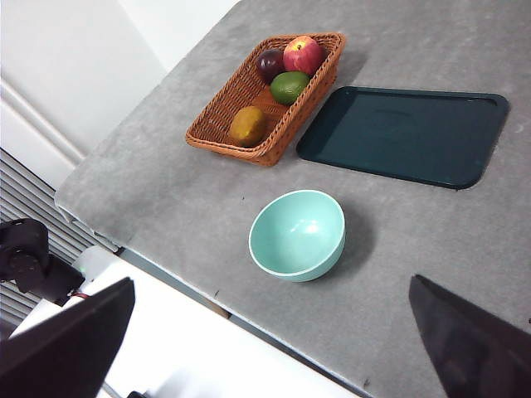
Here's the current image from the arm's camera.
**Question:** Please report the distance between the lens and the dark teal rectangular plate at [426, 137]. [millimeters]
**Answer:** 513 millimeters

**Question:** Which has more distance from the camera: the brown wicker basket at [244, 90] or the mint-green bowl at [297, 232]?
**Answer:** The brown wicker basket

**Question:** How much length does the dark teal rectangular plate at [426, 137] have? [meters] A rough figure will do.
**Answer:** 0.27 meters

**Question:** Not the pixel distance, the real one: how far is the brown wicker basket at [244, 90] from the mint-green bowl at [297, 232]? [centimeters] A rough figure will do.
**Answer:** 34 centimeters

